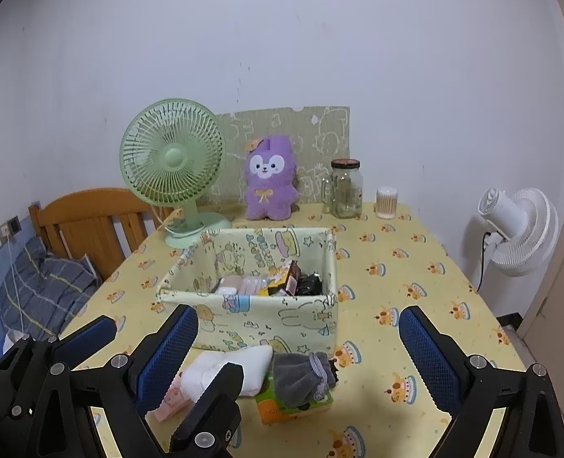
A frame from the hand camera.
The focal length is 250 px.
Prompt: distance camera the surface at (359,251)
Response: The camera is 47 cm from the surface at (359,251).

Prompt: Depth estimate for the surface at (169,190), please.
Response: I'd estimate 46 cm.

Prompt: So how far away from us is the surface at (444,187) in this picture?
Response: Maybe 67 cm.

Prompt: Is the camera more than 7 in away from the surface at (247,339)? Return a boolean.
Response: True

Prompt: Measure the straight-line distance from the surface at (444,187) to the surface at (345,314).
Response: 60 cm

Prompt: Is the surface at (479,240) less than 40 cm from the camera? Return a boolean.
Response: False

